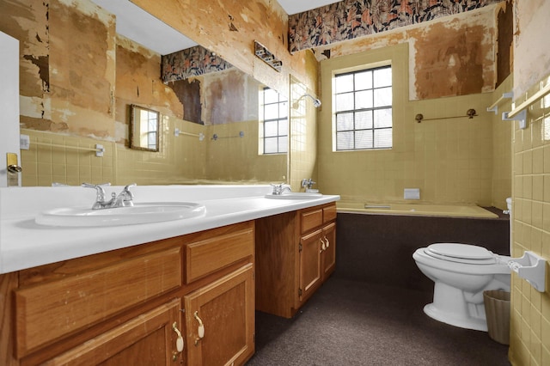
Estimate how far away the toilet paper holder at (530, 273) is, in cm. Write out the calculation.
Endpoints: (508, 260), (545, 290)
True size ≈ 18.4 cm
Apparent size = √((545 - 508)² + (290 - 260)²) = 48 px
Focal length ≈ 290 px
Distance = focal length · true size / apparent size = 290 · 18.4 / 48 = 111.2 cm
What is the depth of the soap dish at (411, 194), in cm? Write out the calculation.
Endpoints: (403, 193), (420, 193)
True size ≈ 18.7 cm
Apparent size = 420 - 403 = 17 px
Distance = focal length · true size / apparent size = 290 · 18.7 / 17 = 319.0 cm
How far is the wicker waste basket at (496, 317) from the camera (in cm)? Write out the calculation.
Endpoints: (496, 290), (496, 342)
True size ≈ 28.3 cm
Apparent size = 342 - 290 = 52 px
Distance = focal length · true size / apparent size = 290 · 28.3 / 52 = 157.8 cm
